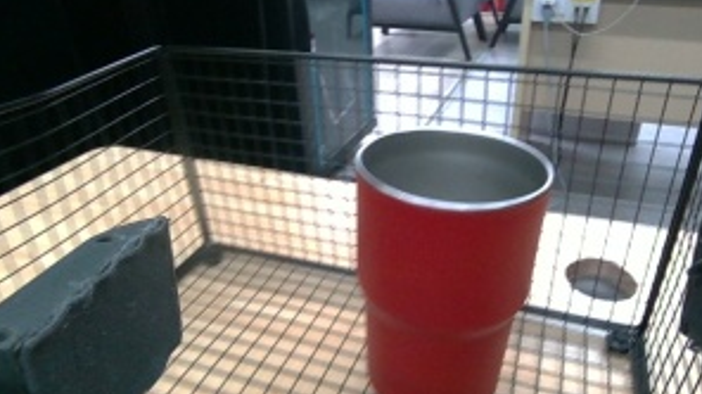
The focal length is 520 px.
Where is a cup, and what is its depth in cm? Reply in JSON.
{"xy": [451, 274], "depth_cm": 20.1}
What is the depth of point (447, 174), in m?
0.263
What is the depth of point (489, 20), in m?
3.720
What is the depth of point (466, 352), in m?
0.229
